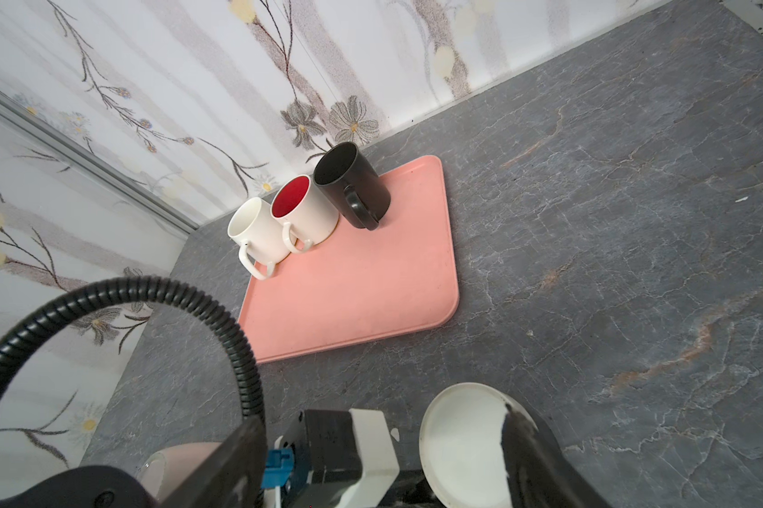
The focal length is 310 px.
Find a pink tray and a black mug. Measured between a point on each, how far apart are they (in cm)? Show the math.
Pink tray: at (371, 286), depth ≈ 41.8 cm
Black mug: at (347, 181), depth ≈ 41.4 cm
Difference across the image ≈ 13.7 cm
Depth difference = 41.8 - 41.4 = 0.4 cm
Distance = √(difference across the image² + depth difference²) = √(13.7² + 0.4²) = 13.7 cm
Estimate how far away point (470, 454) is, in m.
0.18
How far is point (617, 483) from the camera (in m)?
0.22
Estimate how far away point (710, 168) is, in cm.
28.1
